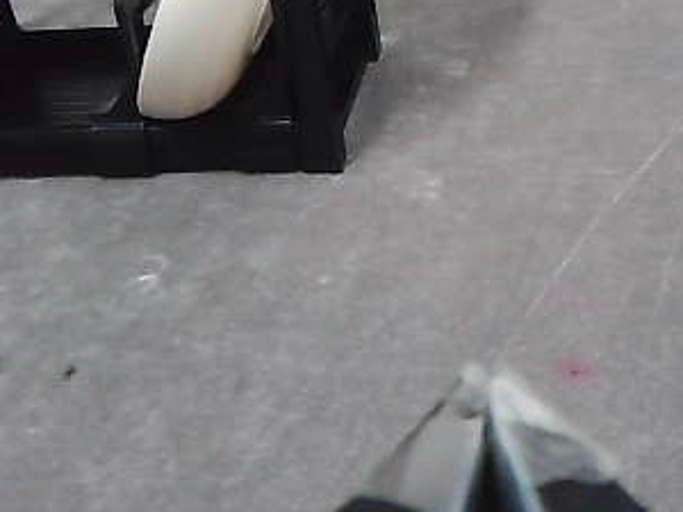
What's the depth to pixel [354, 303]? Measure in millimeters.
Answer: Pixel [354, 303] sits about 347 millimeters away.
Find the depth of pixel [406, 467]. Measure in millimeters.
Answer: About 103 millimeters from the camera.
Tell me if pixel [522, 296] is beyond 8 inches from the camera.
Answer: Yep
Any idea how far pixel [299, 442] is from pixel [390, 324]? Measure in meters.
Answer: Straight line: 0.054 meters.
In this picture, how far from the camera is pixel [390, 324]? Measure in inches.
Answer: 13.2 inches from the camera.
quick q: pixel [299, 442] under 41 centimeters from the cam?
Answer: Yep
